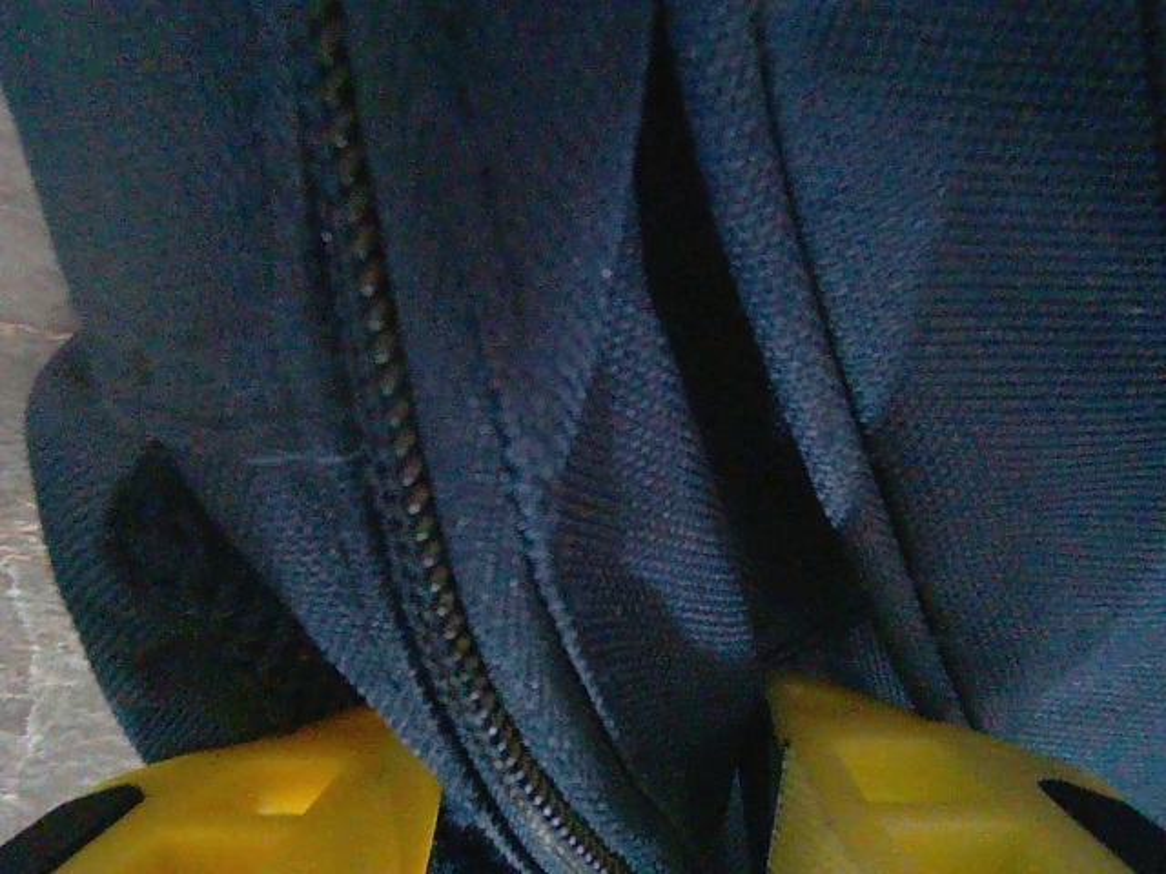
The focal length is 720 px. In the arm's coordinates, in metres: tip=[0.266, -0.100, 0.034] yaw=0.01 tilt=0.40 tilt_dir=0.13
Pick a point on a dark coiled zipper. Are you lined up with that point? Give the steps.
Dark coiled zipper: at (392, 456)
Where the gripper would land: (583, 703)
Gap right in the image ~ -0.021 m
Gap up in the image ~ 0.043 m
Image right, in the arm's axes = (cos(yaw), sin(yaw)) = (cos(0.01), sin(0.01)) = (1.000, 0.010)
Image up, in the arm's axes = (-sin(yaw), cos(yaw)) = (-0.010, 1.000)
Move = gap right * image right + gap up * image up = -0.021 * (1.000, 0.010) + 0.043 * (-0.010, 1.000) = (-0.021, 0.043) m
New position = tip + move = (0.266, -0.100) + (-0.021, 0.043) = (0.245, -0.057) m
Distance to move = sqrt((-0.021)**2 + 0.043**2) = 0.048 m
Lined up (within 0.02 m)? 0.048 >= 0.02, so no
